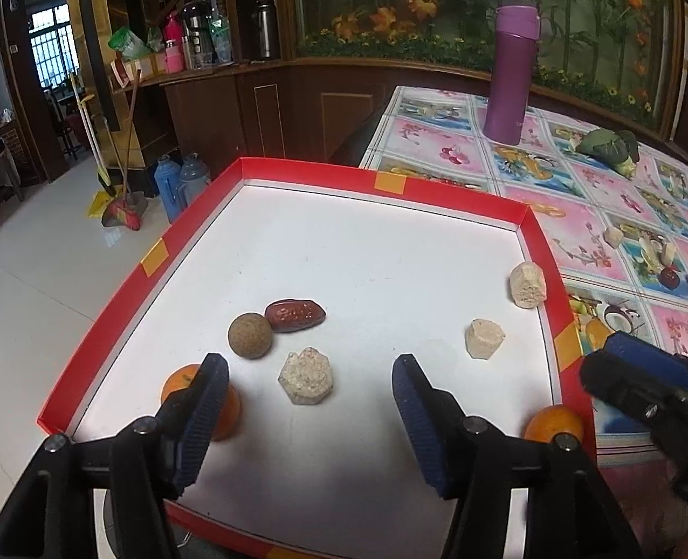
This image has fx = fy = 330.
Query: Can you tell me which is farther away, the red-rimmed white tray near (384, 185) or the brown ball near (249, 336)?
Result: the red-rimmed white tray
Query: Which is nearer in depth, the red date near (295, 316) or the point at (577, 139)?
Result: the red date near (295, 316)
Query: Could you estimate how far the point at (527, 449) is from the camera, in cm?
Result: 7.1 cm
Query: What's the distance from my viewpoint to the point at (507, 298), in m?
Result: 0.208 m
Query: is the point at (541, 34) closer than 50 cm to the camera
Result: no
